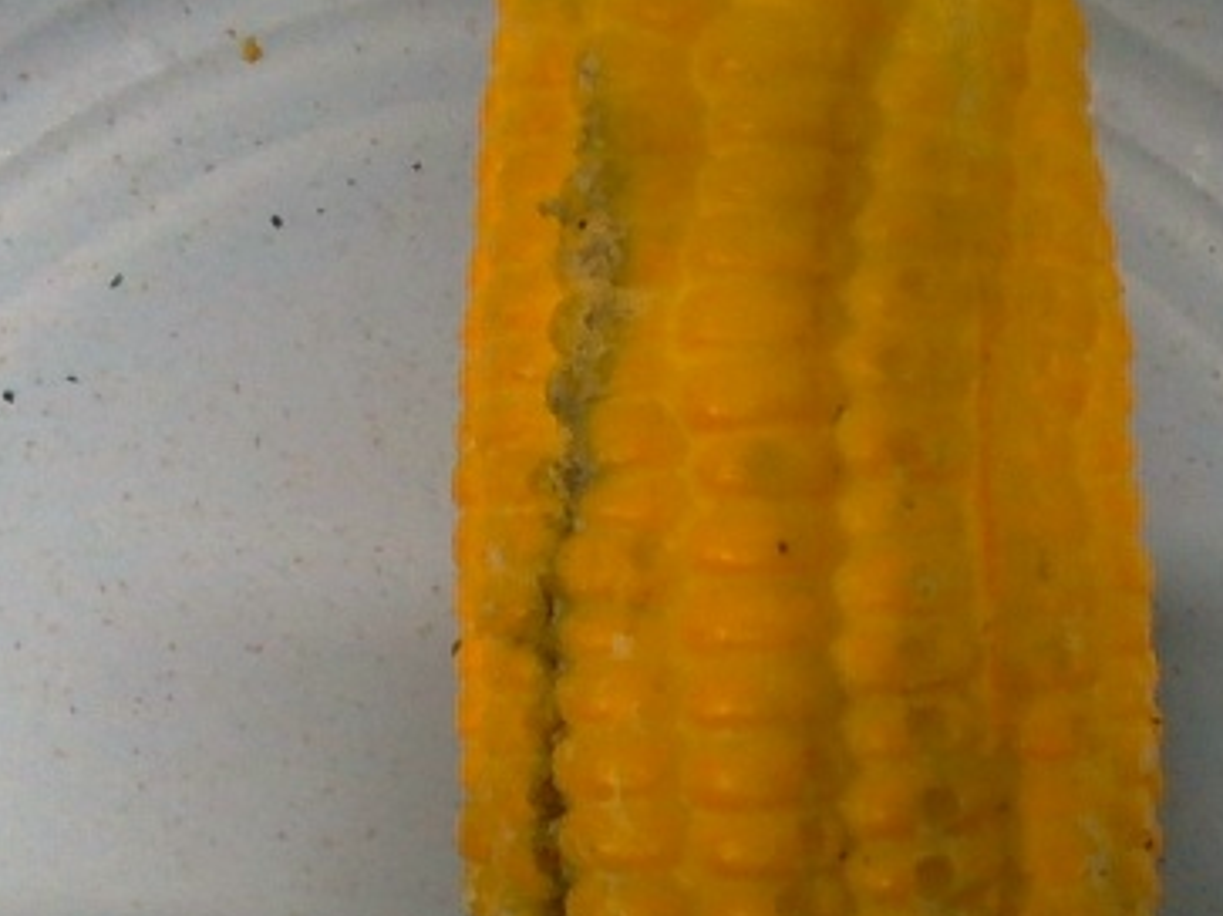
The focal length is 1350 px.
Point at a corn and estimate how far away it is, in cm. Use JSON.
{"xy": [813, 843], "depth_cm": 7.0}
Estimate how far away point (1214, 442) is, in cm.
11.8
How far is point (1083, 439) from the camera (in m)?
0.08
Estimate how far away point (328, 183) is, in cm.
11.6
